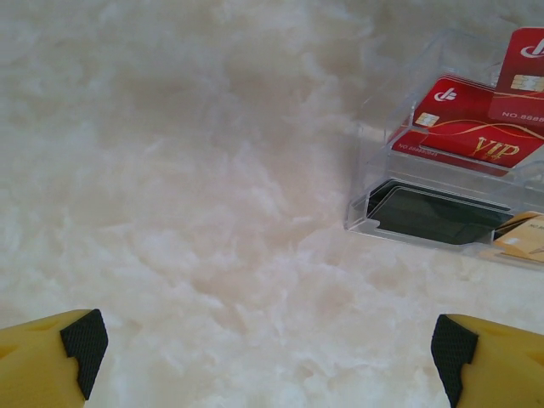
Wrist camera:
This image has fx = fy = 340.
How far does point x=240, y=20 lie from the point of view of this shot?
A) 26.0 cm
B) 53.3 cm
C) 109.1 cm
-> A
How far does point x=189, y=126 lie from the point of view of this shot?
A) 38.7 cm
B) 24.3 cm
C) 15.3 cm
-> B
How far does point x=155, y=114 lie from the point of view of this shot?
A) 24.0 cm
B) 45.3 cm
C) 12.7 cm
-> A
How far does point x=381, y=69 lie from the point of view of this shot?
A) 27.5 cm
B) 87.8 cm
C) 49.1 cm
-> A
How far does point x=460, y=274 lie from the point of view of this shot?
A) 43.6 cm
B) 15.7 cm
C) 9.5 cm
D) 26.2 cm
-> D
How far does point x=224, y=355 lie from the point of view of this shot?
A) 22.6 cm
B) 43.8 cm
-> A
